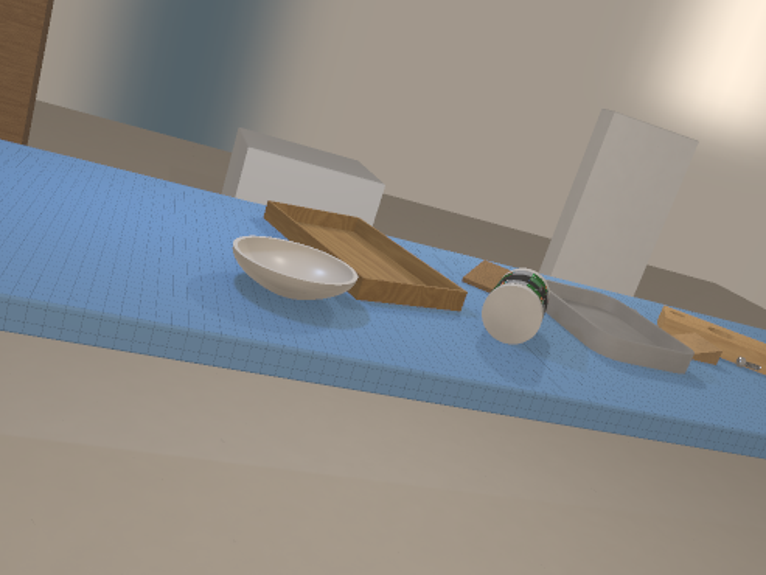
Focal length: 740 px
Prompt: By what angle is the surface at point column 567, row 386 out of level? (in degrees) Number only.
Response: 0

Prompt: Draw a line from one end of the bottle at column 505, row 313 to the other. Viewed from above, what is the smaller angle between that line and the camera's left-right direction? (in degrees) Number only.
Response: 73

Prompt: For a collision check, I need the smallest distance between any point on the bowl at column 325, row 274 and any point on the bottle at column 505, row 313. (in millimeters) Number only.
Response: 151

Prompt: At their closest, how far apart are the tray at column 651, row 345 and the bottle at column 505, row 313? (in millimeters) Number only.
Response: 39

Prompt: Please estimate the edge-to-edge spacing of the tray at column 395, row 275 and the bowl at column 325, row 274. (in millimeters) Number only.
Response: 18

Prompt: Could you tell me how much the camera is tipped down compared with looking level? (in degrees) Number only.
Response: 16

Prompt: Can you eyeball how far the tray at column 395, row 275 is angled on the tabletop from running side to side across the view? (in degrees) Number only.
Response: 59

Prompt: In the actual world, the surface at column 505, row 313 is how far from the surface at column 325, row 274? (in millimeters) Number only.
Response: 204

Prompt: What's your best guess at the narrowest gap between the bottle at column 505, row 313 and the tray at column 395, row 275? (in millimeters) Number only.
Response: 27

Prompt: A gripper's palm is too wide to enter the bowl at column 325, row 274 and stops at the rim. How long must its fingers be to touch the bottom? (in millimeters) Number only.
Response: 31

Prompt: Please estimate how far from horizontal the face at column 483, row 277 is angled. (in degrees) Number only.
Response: 12

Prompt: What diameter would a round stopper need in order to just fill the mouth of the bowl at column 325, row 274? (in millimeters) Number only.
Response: 122

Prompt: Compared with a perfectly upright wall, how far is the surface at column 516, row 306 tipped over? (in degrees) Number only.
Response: 0

